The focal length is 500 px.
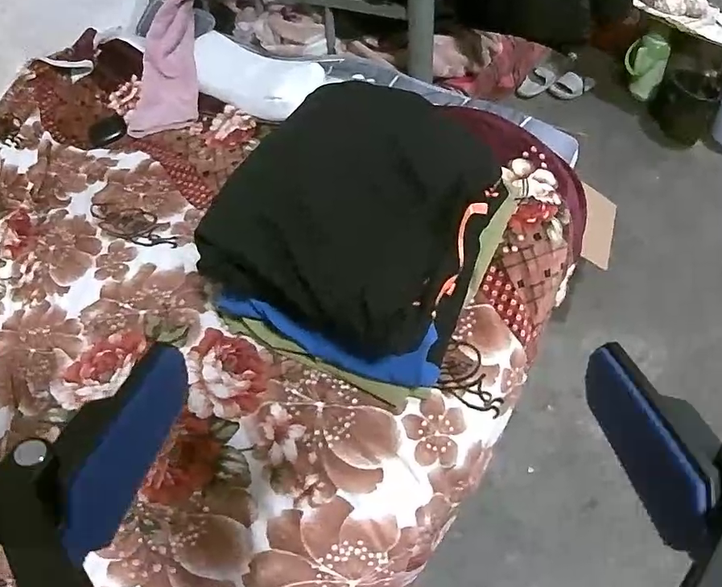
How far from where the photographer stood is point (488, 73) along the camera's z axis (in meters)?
1.044

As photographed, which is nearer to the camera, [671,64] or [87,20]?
[87,20]

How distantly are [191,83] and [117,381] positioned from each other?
678 millimetres

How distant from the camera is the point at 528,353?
0.652 m

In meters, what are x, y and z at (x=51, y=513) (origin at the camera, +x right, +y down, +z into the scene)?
(-0.053, 0.040, 0.067)

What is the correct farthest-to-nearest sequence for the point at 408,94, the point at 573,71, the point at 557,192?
the point at 573,71, the point at 557,192, the point at 408,94

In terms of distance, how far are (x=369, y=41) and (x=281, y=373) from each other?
70.1 cm

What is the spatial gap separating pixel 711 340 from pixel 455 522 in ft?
3.004

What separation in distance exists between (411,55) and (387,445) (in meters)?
0.694

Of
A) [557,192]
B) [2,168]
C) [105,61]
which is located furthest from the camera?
[105,61]

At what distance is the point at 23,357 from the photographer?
2.119ft

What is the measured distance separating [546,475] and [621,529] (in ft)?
0.765

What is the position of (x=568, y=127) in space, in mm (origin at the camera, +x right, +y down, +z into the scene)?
(850, -659, 1807)

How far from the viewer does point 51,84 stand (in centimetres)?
96.1

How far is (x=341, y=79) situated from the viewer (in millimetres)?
935

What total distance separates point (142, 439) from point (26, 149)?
112.4cm

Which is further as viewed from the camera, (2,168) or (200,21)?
(200,21)

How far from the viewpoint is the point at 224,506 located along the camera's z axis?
1.700ft

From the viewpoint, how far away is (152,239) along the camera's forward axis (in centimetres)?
79.1

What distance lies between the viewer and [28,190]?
867mm

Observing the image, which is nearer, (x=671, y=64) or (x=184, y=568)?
(x=184, y=568)

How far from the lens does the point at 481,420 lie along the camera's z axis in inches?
23.43

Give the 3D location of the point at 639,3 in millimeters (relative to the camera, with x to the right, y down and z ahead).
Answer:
(1220, -1222, 1625)
